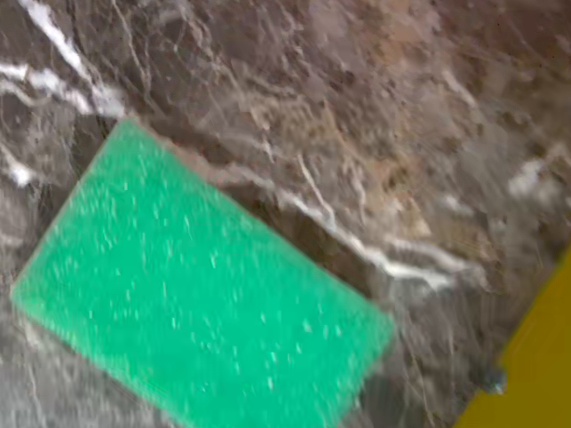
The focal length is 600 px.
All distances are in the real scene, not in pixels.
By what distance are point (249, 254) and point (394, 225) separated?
0.218ft

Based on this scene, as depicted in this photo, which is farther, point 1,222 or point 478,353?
point 478,353

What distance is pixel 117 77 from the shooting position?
20.9 centimetres

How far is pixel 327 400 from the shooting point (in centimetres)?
22.4

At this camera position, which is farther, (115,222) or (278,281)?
(278,281)

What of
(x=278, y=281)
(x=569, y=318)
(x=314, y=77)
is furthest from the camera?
(x=569, y=318)

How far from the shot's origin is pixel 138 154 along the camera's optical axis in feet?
0.635

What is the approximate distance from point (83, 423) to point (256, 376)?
6.3 cm

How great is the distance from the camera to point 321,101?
23.9cm

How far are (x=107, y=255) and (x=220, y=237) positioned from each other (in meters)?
0.038

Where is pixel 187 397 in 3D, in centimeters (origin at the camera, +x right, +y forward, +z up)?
(-3.3, 20.6, -5.6)

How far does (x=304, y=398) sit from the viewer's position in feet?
0.725

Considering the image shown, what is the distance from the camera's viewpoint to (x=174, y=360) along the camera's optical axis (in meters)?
0.204

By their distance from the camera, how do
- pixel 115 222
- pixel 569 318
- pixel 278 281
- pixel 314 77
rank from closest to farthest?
pixel 115 222, pixel 278 281, pixel 314 77, pixel 569 318

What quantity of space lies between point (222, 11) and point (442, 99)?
3.58 inches

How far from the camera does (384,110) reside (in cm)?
24.8

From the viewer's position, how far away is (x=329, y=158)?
0.241m

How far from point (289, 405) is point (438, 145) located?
0.108 metres

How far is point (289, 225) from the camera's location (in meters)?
0.237

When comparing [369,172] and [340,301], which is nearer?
[340,301]

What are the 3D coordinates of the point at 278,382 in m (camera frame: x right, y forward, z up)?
(-0.005, 0.217, -0.052)

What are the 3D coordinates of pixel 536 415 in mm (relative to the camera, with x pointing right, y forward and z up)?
(76, 243, -60)

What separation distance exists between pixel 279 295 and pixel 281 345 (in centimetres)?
1.6
